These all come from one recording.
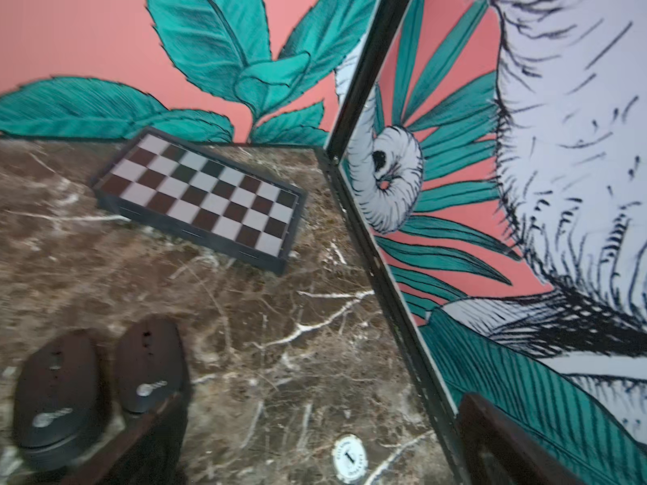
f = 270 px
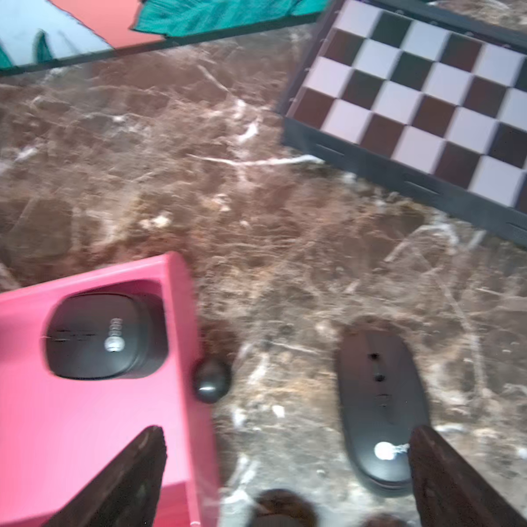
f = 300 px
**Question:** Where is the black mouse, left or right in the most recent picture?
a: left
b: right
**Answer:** b

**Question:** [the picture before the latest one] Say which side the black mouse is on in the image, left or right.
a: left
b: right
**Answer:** a

